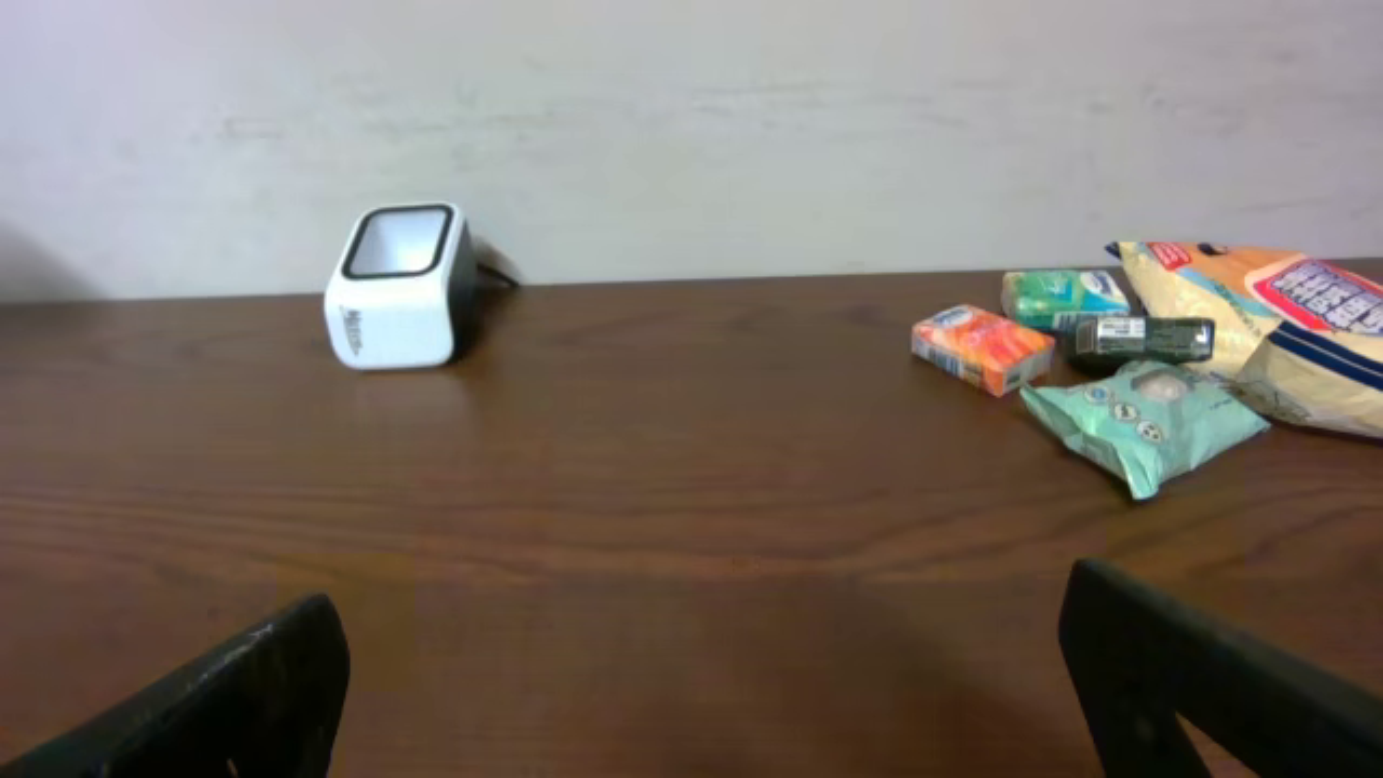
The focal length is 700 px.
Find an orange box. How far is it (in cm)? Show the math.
Position in the image: (986, 349)
Edges: (920, 323), (1039, 373)
Size in pixels = sqrt((1039 - 920)^2 + (373 - 323)^2) = 129 px
Real size ≈ 7.8 cm
Depth = focal length * real size / size in pixels = 700 * 7.8 / 129 = 42.3 cm
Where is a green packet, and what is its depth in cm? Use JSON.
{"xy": [1150, 420], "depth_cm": 35.3}
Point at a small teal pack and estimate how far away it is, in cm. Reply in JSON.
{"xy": [1053, 299], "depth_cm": 47.3}
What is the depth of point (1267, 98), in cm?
51.3
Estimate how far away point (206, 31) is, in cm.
53.4
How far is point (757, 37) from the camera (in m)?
0.512
